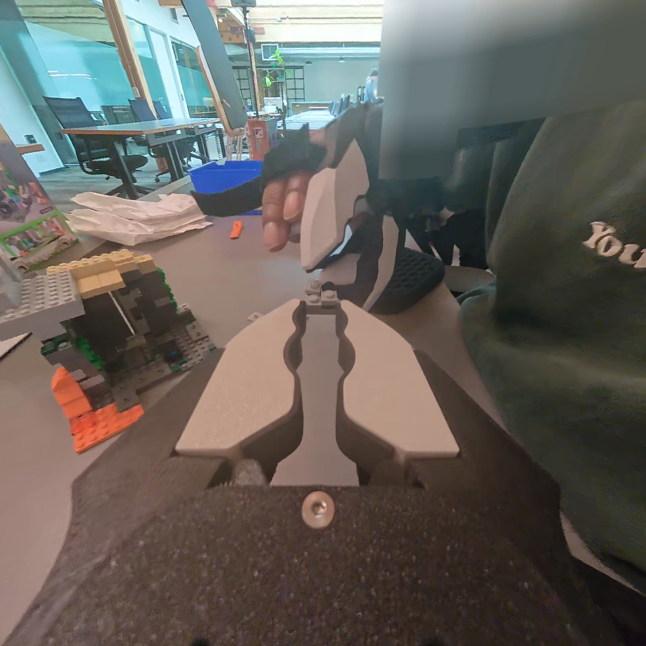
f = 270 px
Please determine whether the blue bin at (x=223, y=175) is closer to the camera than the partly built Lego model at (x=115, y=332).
no
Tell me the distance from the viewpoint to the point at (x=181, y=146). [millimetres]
about 3725 mm
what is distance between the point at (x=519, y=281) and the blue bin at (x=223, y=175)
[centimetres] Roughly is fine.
about 62 cm
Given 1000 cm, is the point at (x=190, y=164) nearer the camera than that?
yes
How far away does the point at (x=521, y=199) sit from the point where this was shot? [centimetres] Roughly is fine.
about 23 cm
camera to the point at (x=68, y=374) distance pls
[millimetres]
about 224 mm
